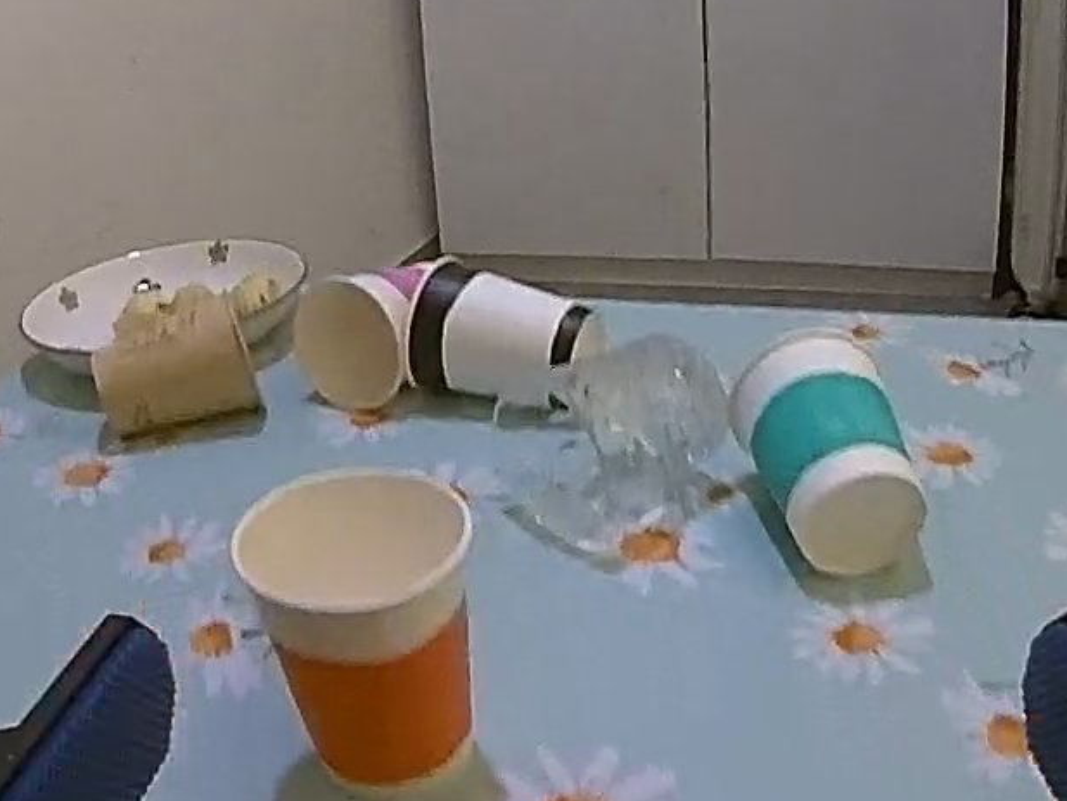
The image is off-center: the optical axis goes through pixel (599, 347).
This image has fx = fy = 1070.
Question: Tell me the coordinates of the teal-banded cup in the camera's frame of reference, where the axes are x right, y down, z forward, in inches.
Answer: [3.7, 1.5, 16.6]

